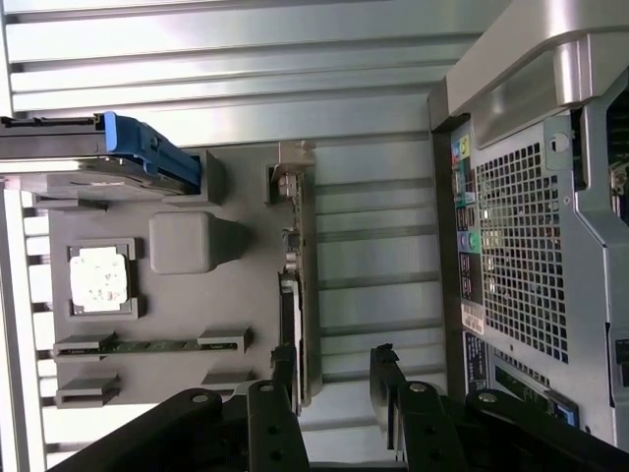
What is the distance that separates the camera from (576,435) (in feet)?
0.273

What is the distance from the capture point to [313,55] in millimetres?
321

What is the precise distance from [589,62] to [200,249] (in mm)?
185

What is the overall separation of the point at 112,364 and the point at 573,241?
33.3 centimetres

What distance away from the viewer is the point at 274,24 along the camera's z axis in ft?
1.051

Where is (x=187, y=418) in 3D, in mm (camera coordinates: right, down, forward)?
(-30, 42, 91)

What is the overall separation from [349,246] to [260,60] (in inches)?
6.76

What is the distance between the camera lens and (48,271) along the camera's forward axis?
32.3 centimetres

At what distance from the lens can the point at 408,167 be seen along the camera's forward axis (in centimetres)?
32.3

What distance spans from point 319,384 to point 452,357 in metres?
0.111

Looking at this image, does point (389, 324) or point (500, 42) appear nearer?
point (500, 42)

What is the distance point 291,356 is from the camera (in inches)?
5.43

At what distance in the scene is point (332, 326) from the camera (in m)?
0.327

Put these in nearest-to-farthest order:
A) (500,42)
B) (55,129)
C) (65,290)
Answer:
1. (55,129)
2. (500,42)
3. (65,290)

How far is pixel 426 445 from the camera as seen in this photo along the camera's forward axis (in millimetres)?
78

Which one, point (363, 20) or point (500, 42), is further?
point (363, 20)

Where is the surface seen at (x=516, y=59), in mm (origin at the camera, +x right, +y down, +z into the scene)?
(97, -87, 184)

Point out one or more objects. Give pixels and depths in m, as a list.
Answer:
- card (298,334): 0.244 m
